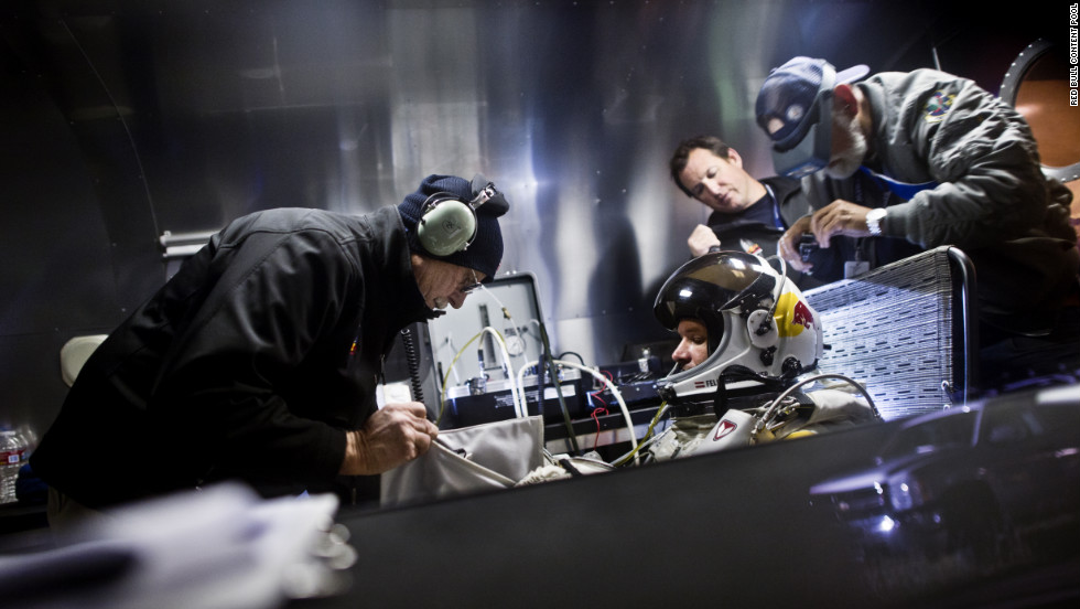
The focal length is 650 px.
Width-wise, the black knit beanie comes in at 0.2 meters.
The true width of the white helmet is 0.3 meters.
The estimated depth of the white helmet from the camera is 1.5 meters.
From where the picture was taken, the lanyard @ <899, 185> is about 1.7 meters away.
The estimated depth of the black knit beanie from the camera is 1.4 meters.
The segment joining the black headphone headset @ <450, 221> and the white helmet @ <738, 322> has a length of 0.7 meters.
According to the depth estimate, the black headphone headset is 1.3 meters from the camera.
